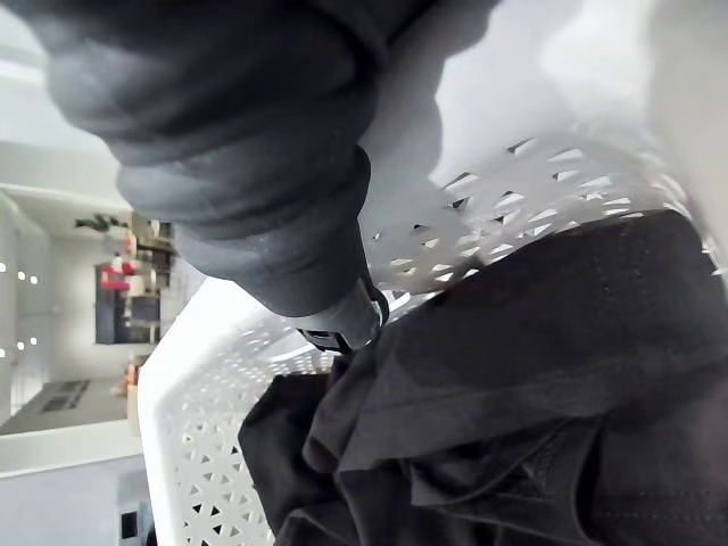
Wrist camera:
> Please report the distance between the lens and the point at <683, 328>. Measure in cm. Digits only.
8.8
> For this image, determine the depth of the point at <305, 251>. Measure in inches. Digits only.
2.7
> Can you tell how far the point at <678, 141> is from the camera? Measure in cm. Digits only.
7.2
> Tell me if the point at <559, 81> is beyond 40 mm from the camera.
yes
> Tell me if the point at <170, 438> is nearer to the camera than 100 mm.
no
